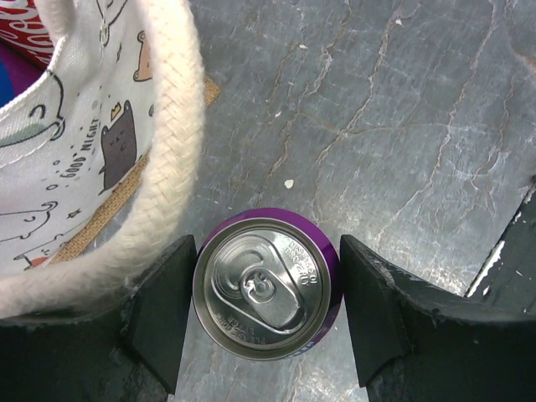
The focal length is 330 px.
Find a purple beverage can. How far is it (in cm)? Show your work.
Pixel: (269, 291)
Opposite edges: (268, 208), (268, 359)
Apparent size = 359 - 208 = 151 px
Actual size ≈ 5.8 cm
Depth = focal length · actual size / apparent size = 330 · 5.8 / 151 = 12.7 cm
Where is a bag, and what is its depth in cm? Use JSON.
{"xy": [118, 94], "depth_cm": 16.7}
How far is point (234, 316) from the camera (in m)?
0.127
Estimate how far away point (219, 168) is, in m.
0.249
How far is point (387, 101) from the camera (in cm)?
25.1
